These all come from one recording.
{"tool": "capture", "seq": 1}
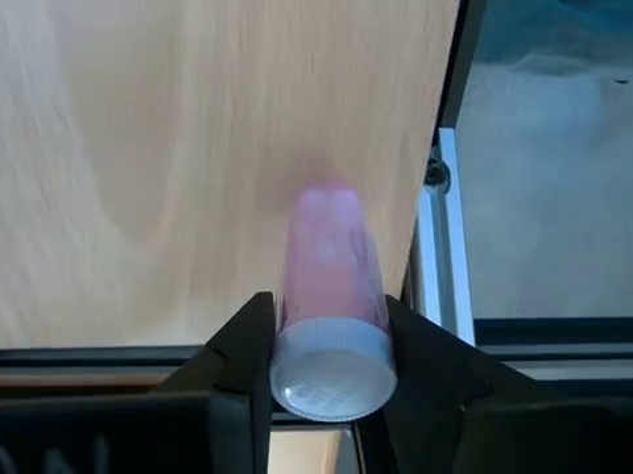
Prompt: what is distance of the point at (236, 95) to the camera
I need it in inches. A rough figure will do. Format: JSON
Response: {"estimate_in": 5}

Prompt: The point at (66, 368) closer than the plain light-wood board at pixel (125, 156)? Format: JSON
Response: {"estimate": false}

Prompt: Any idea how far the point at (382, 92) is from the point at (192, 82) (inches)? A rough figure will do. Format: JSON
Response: {"estimate_in": 2}

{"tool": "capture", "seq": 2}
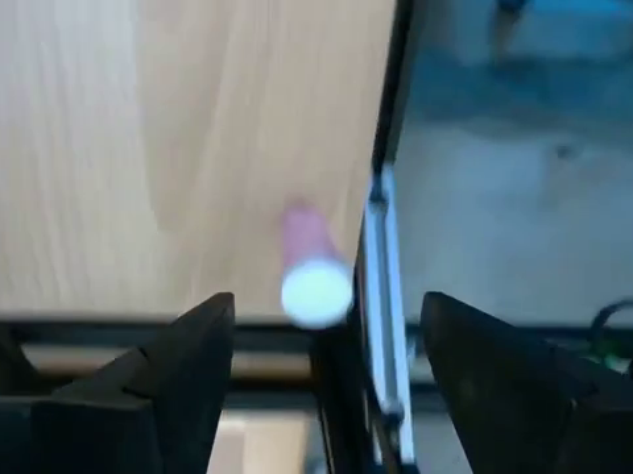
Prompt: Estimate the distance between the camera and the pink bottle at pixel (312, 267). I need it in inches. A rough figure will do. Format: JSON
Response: {"estimate_in": 6}

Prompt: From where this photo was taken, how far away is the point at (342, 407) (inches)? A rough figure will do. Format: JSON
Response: {"estimate_in": 9}

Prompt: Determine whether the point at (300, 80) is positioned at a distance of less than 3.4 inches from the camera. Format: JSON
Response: {"estimate": false}

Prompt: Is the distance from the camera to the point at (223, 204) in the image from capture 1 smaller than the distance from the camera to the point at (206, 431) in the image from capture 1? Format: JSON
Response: {"estimate": false}

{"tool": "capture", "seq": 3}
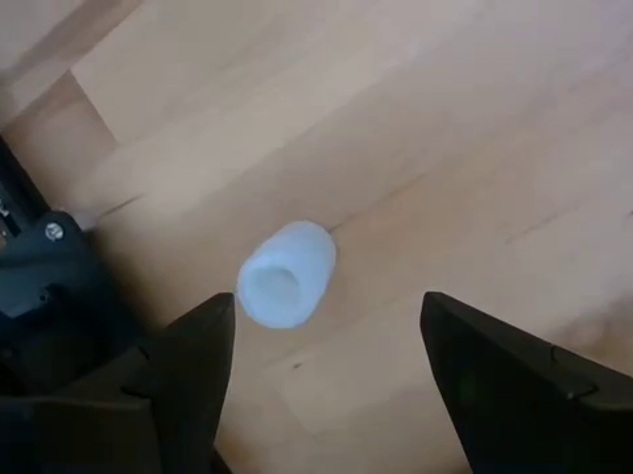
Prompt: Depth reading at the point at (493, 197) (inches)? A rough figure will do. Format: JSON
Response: {"estimate_in": 8}

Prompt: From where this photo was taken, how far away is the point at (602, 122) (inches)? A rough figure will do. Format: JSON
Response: {"estimate_in": 7}

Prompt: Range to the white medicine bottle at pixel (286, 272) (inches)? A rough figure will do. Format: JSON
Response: {"estimate_in": 6}

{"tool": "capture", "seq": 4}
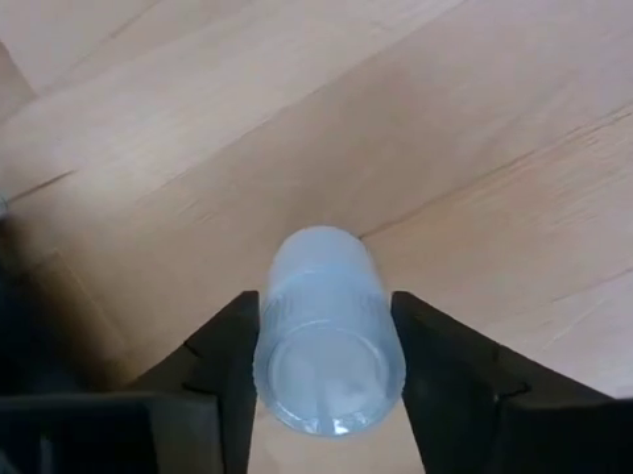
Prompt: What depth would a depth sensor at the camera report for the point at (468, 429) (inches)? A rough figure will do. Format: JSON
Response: {"estimate_in": 3}

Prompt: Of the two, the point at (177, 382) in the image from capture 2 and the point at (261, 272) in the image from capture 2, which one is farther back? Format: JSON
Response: {"estimate": "point at (261, 272) in the image from capture 2"}

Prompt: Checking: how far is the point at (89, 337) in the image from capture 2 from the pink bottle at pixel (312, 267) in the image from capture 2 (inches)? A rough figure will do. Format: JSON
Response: {"estimate_in": 6}

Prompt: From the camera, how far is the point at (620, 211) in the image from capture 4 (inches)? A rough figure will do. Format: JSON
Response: {"estimate_in": 5}

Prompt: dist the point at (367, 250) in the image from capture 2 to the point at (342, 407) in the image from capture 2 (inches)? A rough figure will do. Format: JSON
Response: {"estimate_in": 4}

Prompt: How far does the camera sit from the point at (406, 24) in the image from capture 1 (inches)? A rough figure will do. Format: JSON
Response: {"estimate_in": 4}

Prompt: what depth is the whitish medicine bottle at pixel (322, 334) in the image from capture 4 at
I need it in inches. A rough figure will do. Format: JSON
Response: {"estimate_in": 3}

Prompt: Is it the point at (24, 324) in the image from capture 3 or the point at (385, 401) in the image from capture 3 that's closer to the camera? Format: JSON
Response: {"estimate": "point at (24, 324) in the image from capture 3"}

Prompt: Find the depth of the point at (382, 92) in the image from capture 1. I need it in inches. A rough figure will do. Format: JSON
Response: {"estimate_in": 5}

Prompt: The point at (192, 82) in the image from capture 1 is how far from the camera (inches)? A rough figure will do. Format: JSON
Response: {"estimate_in": 5}

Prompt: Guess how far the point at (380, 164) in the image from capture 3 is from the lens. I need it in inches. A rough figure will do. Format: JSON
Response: {"estimate_in": 8}

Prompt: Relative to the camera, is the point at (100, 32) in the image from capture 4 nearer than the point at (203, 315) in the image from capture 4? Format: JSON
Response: {"estimate": true}

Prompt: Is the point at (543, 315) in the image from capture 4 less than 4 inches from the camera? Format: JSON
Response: {"estimate": false}

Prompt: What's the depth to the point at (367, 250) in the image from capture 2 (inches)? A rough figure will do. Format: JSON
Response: {"estimate_in": 9}

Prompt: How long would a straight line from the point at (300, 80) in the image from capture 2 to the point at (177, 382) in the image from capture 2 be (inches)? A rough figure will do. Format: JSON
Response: {"estimate_in": 6}

